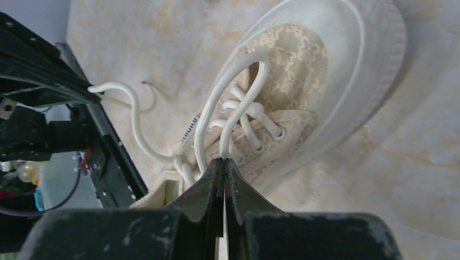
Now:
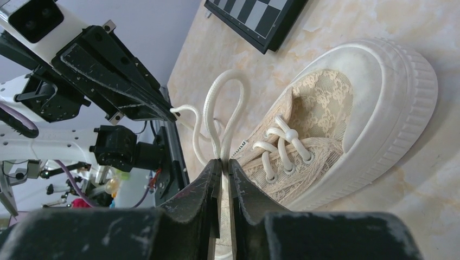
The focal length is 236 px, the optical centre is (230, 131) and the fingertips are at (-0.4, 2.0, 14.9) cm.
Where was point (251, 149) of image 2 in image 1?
[208, 129]
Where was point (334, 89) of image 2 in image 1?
[300, 49]
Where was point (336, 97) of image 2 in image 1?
[302, 58]
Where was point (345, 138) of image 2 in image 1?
[320, 109]
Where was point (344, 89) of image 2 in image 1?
[314, 49]
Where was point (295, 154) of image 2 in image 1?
[263, 131]
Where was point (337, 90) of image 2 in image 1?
[303, 50]
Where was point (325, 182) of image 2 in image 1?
[299, 156]
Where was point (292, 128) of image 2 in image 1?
[254, 99]
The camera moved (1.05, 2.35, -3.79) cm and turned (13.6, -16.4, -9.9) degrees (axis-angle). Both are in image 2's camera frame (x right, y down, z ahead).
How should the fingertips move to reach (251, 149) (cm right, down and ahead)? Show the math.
In image 1: (208, 129)
Lens distortion: small
With the camera's turn undone = (208, 129) rotated by (-13.6, 16.4, 9.9) degrees = (272, 189)
Shift in y = 189 − 149 = 40 px
Pixels from centre = 189 − 131 = 58 px
Depth = (focal length × move down − pixels from centre × move ahead) / shift = (236 × 2.35 − 58 × (-3.79)) / 40 = (554.6 − (-219.82)) / 40 = 774.42 / 40 = 19.4 cm
Right of the camera = (x − centre x) × depth / focal length = (251 − 230) × 19.4 / 236 = 1.7 cm
Down from the camera = (y − centre y) × depth / focal length = (149 − 131) × 19.4 / 236 = 1.5 cm
From the fingertips = (right, down, depth) − fingertips = (1.7, 1.5, 19.4) − (-0.4, 2.0, 14.9) = (2.1, -0.5, 4.5) cm
Would closing now pinch that exact spot? no
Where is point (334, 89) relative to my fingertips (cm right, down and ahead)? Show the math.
In image 1: (300, 49)
Lens distortion: small
With the camera's turn undone = (300, 49) rotated by (-13.6, 16.4, 9.9) degrees = (387, 121)
Shift in x = 387 − 334 = 53 px
Pixels from centre = 387 − 230 = 157 px
Depth = (focal length × move right − pixels from centre × move ahead) / shift = (236 × 1.05 − 157 × (-3.79)) / 53 = (247.8 − (-595.03)) / 53 = 842.83 / 53 = 15.9 cm
Right of the camera = (x − centre x) × depth / focal length = (334 − 230) × 15.9 / 236 = 7.0 cm
Down from the camera = (y − centre y) × depth / focal length = (89 − 131) × 15.9 / 236 = -2.8 cm
From the fingertips = (right, down, depth) − fingertips = (7.0, -2.8, 15.9) − (-0.4, 2.0, 14.9) = (7.4, -4.8, 1.0) cm
Would closing now pinch that exact spot? no
